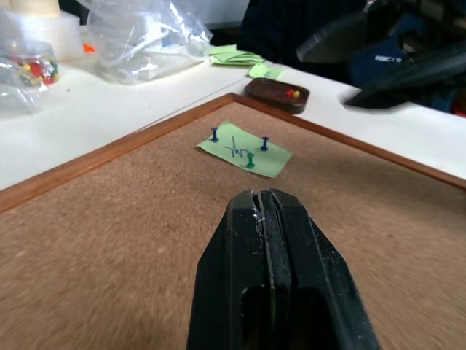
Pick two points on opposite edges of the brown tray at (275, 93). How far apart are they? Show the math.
Physical size ≈ 9.3 cm
Edge pixels: (247, 84), (306, 103)
Size in pixels = √((306 − 247)² + (103 − 84)²) = 62 px
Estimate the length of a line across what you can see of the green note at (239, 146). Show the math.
Physical size ≈ 7.6 cm
Edge pixels: (212, 134), (284, 166)
Size in pixels = √((284 − 212)² + (166 − 134)²) = 79 px
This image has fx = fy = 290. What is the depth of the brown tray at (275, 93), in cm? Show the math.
Depth = focal length × physical size / size in pixels = 290 × 9.3 / 62 = 43.5 cm
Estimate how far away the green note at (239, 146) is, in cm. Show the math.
Depth = focal length × physical size / size in pixels = 290 × 7.6 / 79 = 27.9 cm
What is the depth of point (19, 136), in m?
0.260
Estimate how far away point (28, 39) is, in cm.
39.1
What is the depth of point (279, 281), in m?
0.058
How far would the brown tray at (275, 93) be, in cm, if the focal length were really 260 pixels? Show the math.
Depth = focal length × physical size / size in pixels = 260 × 9.3 / 62 = 39.0 cm
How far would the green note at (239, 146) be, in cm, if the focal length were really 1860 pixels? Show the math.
Depth = focal length × physical size / size in pixels = 1860 × 7.6 / 79 = 178.9 cm
